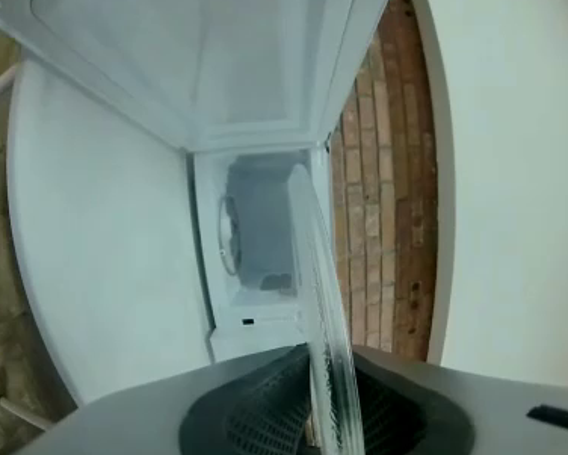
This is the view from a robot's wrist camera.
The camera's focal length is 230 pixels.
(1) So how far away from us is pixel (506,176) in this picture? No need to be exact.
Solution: 23 in
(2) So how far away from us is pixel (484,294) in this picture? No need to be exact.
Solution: 24 in
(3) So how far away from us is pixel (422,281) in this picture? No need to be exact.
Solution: 30 in
